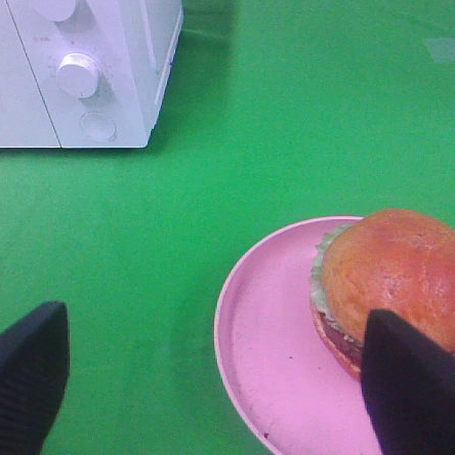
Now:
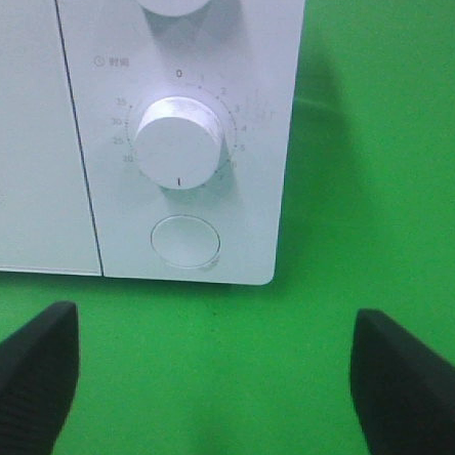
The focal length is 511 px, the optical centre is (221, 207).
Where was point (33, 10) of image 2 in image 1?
[1, 19]
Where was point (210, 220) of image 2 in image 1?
[107, 113]
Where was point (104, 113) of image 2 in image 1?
[42, 63]
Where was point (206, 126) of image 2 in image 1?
[87, 67]
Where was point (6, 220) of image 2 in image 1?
[7, 119]
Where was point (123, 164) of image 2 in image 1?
[57, 87]
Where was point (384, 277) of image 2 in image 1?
[218, 141]
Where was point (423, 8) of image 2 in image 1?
out of view
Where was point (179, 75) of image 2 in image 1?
[73, 43]
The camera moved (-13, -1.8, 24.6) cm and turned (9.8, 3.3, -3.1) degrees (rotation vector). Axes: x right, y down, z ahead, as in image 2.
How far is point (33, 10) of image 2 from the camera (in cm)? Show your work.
Same point in image 1: (1, 19)
Lens distortion: small
With the camera's turn undone = (1, 19) rotated by (-9.8, -3.3, 3.1) degrees = (-15, 98)
Parallax in y = 98 − 10 = 88 px
Pixels from centre = 98 − 207 = -109 px
Depth = (focal length × move down − pixels from centre × move ahead) / parallax = (511 × (-1.8) − (-109) × 24.6) / 88 = (-919.8 − (-2681.4)) / 88 = 1761.6 / 88 = 20.0 cm
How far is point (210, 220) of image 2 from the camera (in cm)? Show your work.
Same point in image 1: (107, 113)
Lens distortion: small
With the camera's turn undone = (107, 113) rotated by (-9.8, -3.3, 3.1) degrees = (81, 194)
Parallax in x = 81 − 210 = -129 px
Pixels from centre = 81 − 221 = -140 px
Depth = (focal length × move right − pixels from centre × move ahead) / parallax = (511 × (-13) − (-140) × 24.6) / (-129) = (-6643 − (-3444)) / (-129) = -3199 / (-129) = 24.8 cm
